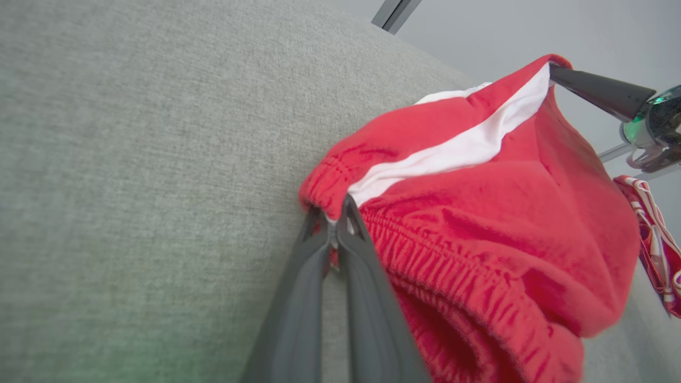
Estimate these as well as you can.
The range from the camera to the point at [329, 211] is nine centimetres.
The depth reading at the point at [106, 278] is seven centimetres.
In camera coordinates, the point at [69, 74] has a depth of nine centimetres.
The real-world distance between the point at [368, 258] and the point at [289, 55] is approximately thirteen centimetres.
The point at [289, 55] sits fifteen centimetres from the camera.
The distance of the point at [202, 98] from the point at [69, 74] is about five centimetres.
